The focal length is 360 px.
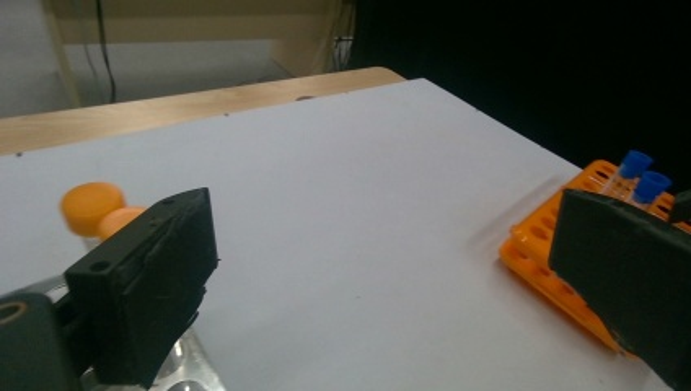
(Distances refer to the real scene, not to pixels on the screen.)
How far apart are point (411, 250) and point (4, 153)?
0.40 m

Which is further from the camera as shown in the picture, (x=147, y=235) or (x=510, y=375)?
(x=510, y=375)

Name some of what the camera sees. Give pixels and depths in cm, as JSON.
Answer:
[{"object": "orange rack", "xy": [538, 245], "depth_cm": 29.1}, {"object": "orange-capped tube", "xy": [90, 202], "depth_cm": 13.4}]

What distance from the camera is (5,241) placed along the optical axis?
0.25 m

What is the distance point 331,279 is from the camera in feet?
0.93

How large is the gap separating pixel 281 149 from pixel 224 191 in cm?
9.6

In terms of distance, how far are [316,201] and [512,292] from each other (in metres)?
0.20

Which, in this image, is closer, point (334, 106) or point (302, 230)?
point (302, 230)

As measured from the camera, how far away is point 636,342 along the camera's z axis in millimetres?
71

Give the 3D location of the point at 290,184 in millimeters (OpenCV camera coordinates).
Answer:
(-55, -11, 362)

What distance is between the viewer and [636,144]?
0.90m

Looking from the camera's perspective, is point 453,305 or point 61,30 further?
point 61,30

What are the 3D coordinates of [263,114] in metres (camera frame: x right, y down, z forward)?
(-0.106, -0.104, 0.455)

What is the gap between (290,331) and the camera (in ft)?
0.80

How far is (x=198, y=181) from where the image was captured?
1.108ft

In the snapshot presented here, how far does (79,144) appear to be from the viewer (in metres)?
0.34

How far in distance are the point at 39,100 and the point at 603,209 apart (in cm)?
204.2

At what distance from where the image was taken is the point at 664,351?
66 millimetres
